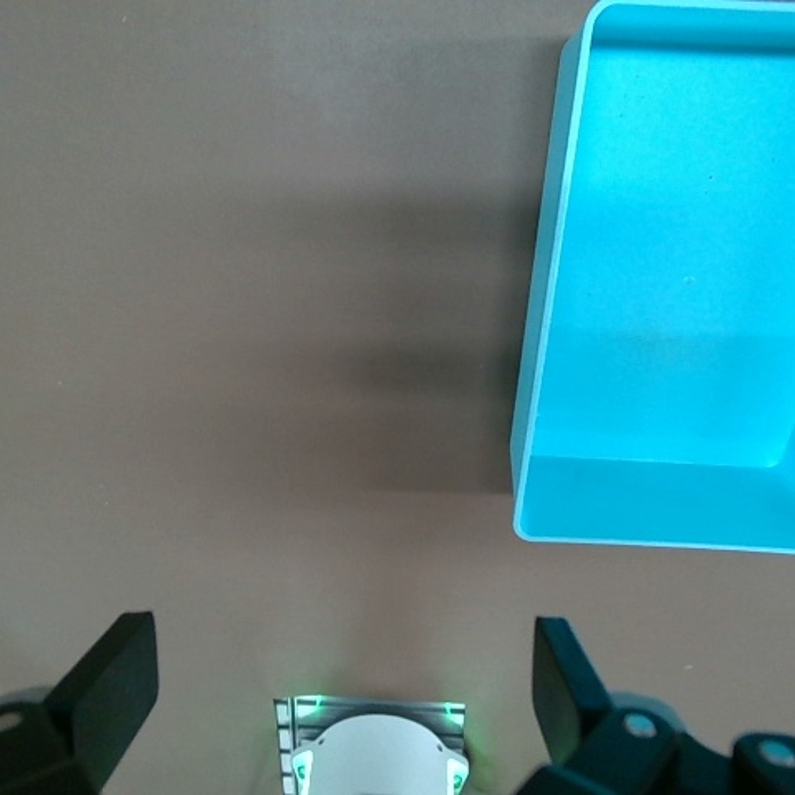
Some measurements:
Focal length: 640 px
Based on the wrist camera, what up or down move of the end effector aligns it with the blue box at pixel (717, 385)?
Answer: up: 3.3 cm
Would a move to the left bring the gripper in line with the blue box?
Answer: no
How far should I advance the hand so its fingertips are level with the blue box?
Answer: 32.7 cm
